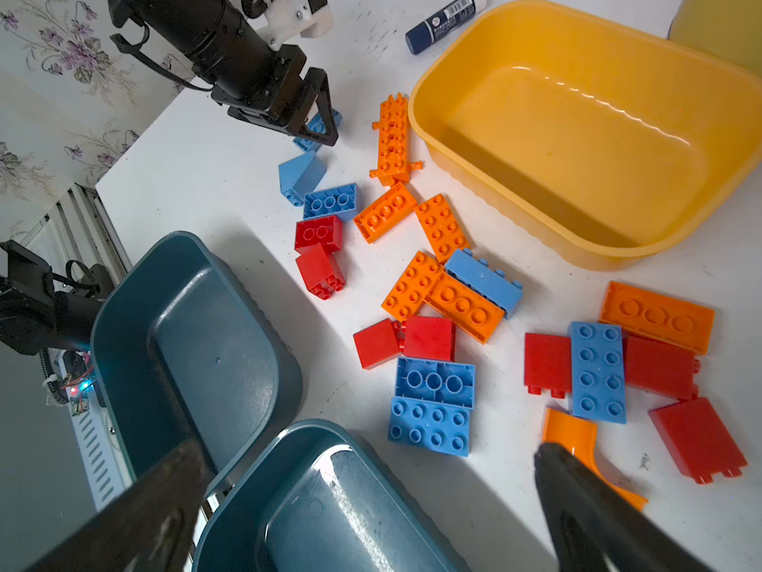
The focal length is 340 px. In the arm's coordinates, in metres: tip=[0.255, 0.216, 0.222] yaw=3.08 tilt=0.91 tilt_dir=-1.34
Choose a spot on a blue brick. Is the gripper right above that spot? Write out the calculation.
Blue brick: pixel (595, 341)
Going straight down, the gripper lands at: (449, 428)
Gap right in the picture ≈ 0.111 m
Gap up in the picture ≈ 0.055 m
Picture right, in the arm's axes = (cos(yaw), sin(yaw)) = (cos(3.08), sin(3.08)) = (-0.998, 0.062)
Picture up, in the arm's axes = (-sin(yaw), cos(yaw)) = (-0.062, -0.998)
Move = gap right × picture right + gap up × picture up = 0.111 × (-0.998, 0.062) + 0.055 × (-0.062, -0.998) = (-0.114, -0.048) m
Goal = tip + move = (0.255, 0.216) + (-0.114, -0.048) = (0.141, 0.168) m
Distance to move = √((-0.114)² + (-0.048)²) = 0.124 m
Lined up (within 0.02 m)? 0.124 ≥ 0.02, so no
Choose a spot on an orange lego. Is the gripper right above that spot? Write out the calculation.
Orange lego: pixel (662, 318)
Going straight down, the gripper lands at: (449, 428)
Gap right in the picture ≈ 0.159 m
Gap up in the picture ≈ 0.069 m
Picture right, in the arm's axes = (cos(yaw), sin(yaw)) = (cos(3.08), sin(3.08)) = (-0.998, 0.062)
Picture up, in the arm's axes = (-sin(yaw), cos(yaw)) = (-0.062, -0.998)
Move = gap right × picture right + gap up × picture up = 0.159 × (-0.998, 0.062) + 0.069 × (-0.062, -0.998) = (-0.163, -0.059) m
Goal = tip + move = (0.255, 0.216) + (-0.163, -0.059) = (0.092, 0.157) m
Distance to move = √((-0.163)² + (-0.059)²) = 0.173 m
Lined up (within 0.02 m)? 0.173 ≥ 0.02, so no
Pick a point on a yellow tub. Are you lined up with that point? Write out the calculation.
Yellow tub: pixel (605, 131)
Going straight down, the gripper lands at: (449, 428)
Gap right in the picture ≈ 0.163 m
Gap up in the picture ≈ 0.233 m
Picture right, in the arm's axes = (cos(yaw), sin(yaw)) = (cos(3.08), sin(3.08)) = (-0.998, 0.062)
Picture up, in the arm's axes = (-sin(yaw), cos(yaw)) = (-0.062, -0.998)
Move = gap right × picture right + gap up × picture up = 0.163 × (-0.998, 0.062) + 0.233 × (-0.062, -0.998) = (-0.177, -0.222) m
Goal = tip + move = (0.255, 0.216) + (-0.177, -0.222) = (0.078, -0.006) m
Distance to move = √((-0.177)² + (-0.222)²) = 0.284 m
Lined up (within 0.02 m)? 0.284 ≥ 0.02, so no
